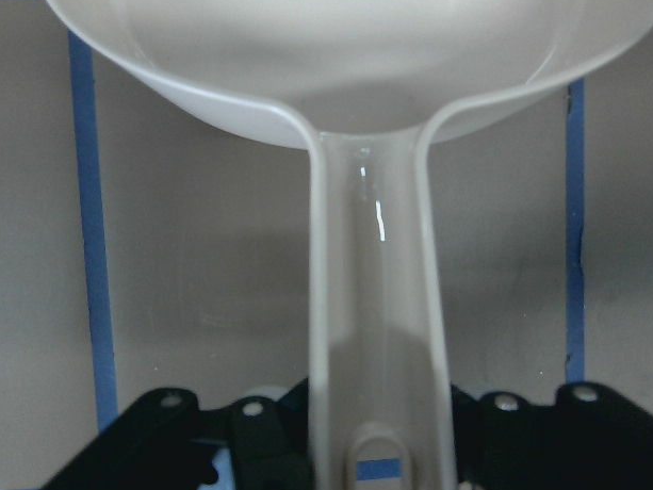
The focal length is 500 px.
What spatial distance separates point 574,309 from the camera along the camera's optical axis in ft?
0.849

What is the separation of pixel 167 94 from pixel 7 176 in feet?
0.443

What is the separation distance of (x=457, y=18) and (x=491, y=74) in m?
0.028

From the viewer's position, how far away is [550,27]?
19.2cm

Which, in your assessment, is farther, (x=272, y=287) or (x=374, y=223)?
(x=272, y=287)

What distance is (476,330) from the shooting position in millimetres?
255

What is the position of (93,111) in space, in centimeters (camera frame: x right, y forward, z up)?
(-10.8, 23.1, 6.2)

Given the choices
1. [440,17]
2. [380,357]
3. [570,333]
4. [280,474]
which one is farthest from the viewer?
[570,333]

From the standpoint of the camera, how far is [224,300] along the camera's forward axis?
0.243 m

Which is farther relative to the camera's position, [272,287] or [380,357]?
[272,287]

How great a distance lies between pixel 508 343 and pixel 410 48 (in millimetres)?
154

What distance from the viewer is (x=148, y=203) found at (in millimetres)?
236

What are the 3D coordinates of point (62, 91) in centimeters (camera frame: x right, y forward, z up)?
(-12.2, 22.9, 7.1)

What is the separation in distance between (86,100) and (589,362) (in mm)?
283

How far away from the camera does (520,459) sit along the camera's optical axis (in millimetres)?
93

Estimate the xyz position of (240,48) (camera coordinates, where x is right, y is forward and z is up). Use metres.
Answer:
(-0.035, 0.204, 0.081)

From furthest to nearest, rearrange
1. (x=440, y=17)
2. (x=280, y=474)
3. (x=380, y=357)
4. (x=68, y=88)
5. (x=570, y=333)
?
(x=570, y=333), (x=68, y=88), (x=440, y=17), (x=380, y=357), (x=280, y=474)

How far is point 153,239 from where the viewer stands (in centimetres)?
23.8

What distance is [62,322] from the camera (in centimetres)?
23.7

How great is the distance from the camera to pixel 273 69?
20.6cm

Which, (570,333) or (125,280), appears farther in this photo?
(570,333)

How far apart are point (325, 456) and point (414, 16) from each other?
175mm

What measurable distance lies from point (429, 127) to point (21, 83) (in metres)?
0.197
